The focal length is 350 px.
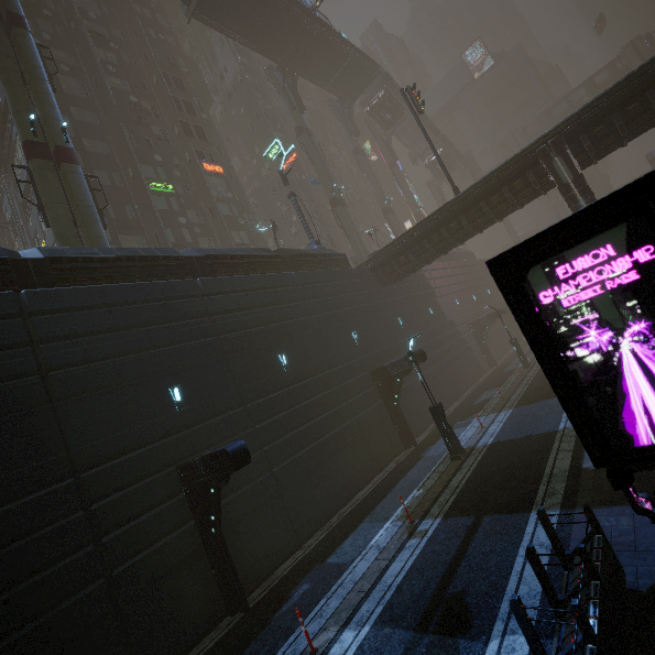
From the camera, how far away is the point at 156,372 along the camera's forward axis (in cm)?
1292

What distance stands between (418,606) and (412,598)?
35 centimetres

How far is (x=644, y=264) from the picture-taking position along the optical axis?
4.15 metres

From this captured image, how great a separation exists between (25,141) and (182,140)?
708 inches

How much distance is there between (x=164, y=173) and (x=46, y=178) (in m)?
13.6

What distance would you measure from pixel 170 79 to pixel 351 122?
2244 cm

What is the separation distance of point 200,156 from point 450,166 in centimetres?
4122

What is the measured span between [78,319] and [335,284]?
45.9 ft

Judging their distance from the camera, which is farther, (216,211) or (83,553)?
(216,211)

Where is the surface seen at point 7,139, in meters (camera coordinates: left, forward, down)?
(25.84, 28.59, -15.20)

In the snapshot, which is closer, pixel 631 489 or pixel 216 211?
pixel 631 489

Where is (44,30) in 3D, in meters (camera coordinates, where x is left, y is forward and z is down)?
(23.33, 29.12, -24.53)

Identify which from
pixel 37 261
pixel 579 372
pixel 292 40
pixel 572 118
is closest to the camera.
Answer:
pixel 579 372

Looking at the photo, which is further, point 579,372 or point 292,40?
point 292,40

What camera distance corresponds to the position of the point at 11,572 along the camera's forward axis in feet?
28.3

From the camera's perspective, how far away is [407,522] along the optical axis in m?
11.9

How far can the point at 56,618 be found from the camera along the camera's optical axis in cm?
883

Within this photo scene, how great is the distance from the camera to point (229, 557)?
445 inches

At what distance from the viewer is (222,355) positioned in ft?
50.3

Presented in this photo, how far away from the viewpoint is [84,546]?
984 centimetres

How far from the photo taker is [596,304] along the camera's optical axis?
4.51 meters

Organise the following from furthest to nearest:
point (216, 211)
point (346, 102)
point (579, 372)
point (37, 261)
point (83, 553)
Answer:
point (346, 102) > point (216, 211) > point (37, 261) > point (83, 553) > point (579, 372)

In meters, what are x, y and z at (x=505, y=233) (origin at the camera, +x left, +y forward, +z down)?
(-37.98, 74.42, -19.95)
